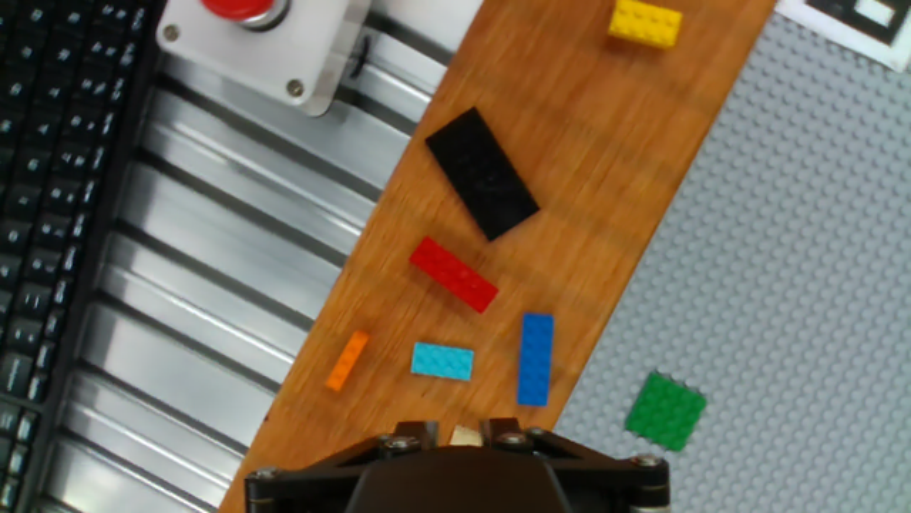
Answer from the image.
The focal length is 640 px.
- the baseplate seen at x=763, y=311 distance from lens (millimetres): 334
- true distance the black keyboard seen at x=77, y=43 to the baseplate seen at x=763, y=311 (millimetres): 369
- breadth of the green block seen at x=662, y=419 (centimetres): 3.3
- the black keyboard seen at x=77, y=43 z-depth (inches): 12.4
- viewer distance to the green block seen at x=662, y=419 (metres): 0.339
